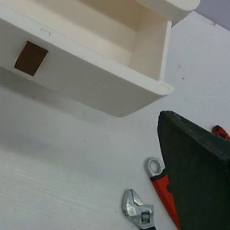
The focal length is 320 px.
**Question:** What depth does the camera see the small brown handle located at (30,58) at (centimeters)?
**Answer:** It's roughly 27.1cm from the lens.

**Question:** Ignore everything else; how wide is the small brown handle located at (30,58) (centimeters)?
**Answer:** My estimate is 2.0cm.

